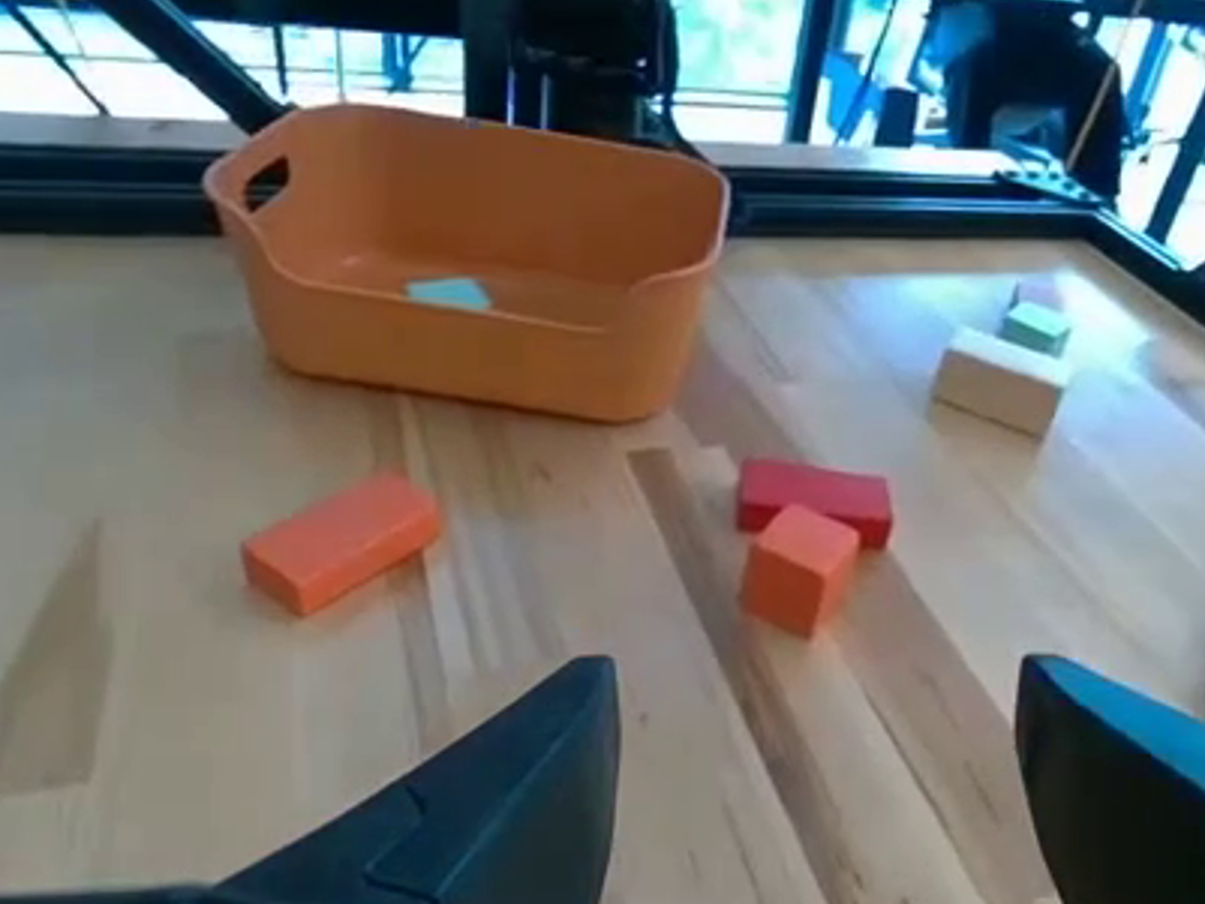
Check the length of the orange block at (353, 536). I need it in centimeters. Answer in JSON.
Answer:
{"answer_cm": 6.4}
how far apart the orange block at (353, 536) and the teal block at (1035, 328)
I need it in centimeters. Answer in JSON.
Answer:
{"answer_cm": 35.4}
Now determine: the orange block at (353, 536) or the teal block at (1035, 328), which is farther from the camera? Answer in JSON.
Answer:
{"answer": "teal block"}
